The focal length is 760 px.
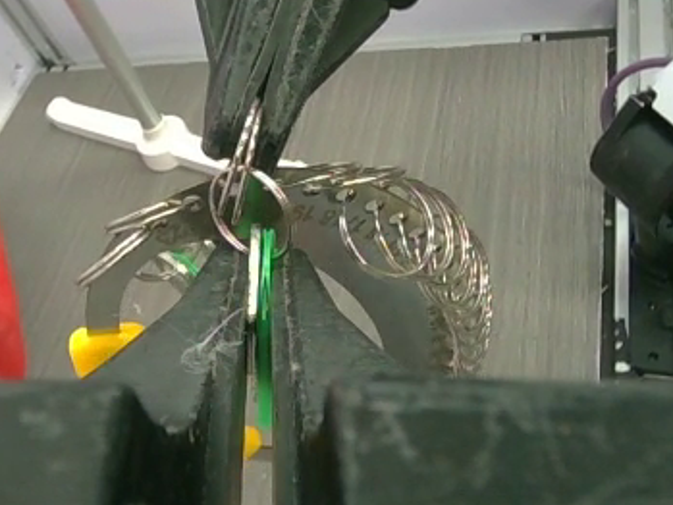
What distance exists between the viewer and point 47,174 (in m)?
0.83

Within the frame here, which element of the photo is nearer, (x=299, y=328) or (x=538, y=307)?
(x=299, y=328)

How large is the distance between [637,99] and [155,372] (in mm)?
464

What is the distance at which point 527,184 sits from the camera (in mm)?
655

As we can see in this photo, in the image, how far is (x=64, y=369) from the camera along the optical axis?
0.67 metres

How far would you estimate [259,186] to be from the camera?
5.42 inches

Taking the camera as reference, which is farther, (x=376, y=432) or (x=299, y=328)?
(x=299, y=328)

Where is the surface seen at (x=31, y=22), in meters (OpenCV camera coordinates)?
(-0.401, -0.303, 0.936)

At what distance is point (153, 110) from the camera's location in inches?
29.21

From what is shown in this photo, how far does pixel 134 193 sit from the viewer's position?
775 millimetres

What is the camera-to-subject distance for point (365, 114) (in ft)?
2.46

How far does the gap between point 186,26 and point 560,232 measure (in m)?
0.53

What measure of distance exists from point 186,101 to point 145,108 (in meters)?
0.11

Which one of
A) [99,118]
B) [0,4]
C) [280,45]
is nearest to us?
[280,45]

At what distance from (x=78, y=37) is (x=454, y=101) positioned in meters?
0.53

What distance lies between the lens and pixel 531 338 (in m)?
0.58

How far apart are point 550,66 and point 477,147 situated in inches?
4.54

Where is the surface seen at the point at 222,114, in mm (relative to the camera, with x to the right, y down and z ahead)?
(-20, -24, 129)

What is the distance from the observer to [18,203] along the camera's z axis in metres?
0.82

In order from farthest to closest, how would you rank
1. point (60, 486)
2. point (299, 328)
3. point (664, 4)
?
point (664, 4), point (299, 328), point (60, 486)

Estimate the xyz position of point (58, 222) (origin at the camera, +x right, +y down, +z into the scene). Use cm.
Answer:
(-29.6, -3.2, 78.2)

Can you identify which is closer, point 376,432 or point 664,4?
point 376,432

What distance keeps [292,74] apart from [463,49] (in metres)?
0.68
